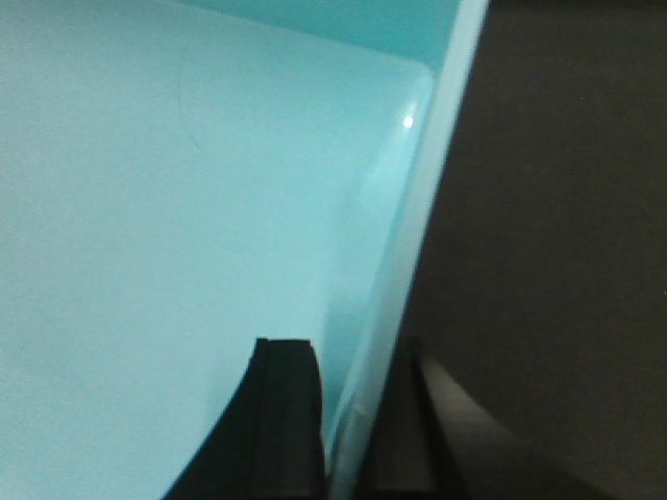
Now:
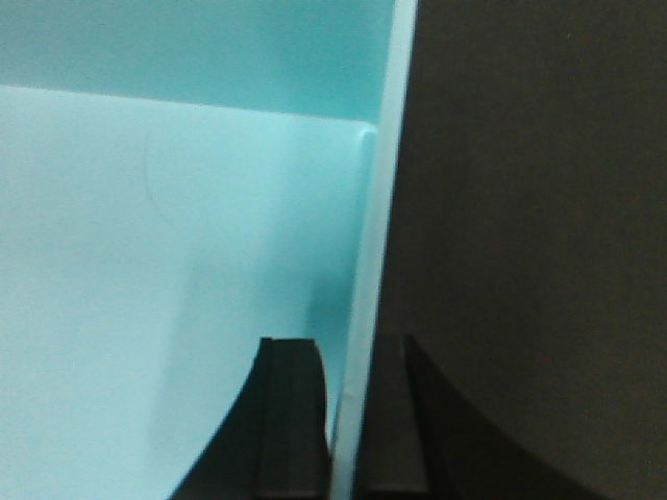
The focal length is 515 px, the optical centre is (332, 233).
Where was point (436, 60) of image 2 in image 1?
[456, 208]
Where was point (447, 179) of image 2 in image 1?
[466, 293]
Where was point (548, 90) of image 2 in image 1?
[541, 231]
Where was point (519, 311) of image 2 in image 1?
[525, 395]
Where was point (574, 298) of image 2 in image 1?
[569, 386]
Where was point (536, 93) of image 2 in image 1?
[532, 233]
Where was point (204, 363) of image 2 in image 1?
hidden
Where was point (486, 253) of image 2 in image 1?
[497, 349]
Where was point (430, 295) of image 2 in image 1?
[454, 379]
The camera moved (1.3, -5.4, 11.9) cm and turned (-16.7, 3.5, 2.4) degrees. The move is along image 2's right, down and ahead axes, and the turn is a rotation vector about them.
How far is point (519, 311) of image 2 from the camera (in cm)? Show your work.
Match in image 1: (525, 395)
Lens distortion: small
Without the rotation = (525, 395) rotated by (16.7, -3.5, -2.4) degrees = (485, 231)
Disparity in y = 231 - 311 = -80 px
Pixels from centre = 231 - 233 = -2 px
Depth = (focal length · move down - pixels from centre · move ahead) / disparity = (515 · (-5.4) - (-2) · 11.9) / (-80) = (-2781 - (-23.8)) / (-80) = -2757.2 / (-80) = 34.5 cm
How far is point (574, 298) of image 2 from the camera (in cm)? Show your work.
Match in image 1: (569, 386)
Lens distortion: small
Without the rotation = (569, 386) rotated by (16.7, -3.5, -2.4) degrees = (526, 221)
Disparity in y = 221 - 298 = -77 px
Pixels from centre = 221 - 233 = -12 px
Depth = (focal length · move down - pixels from centre · move ahead) / disparity = (515 · (-5.4) - (-12) · 11.9) / (-77) = (-2781 - (-142.8)) / (-77) = -2638.2 / (-77) = 34.3 cm
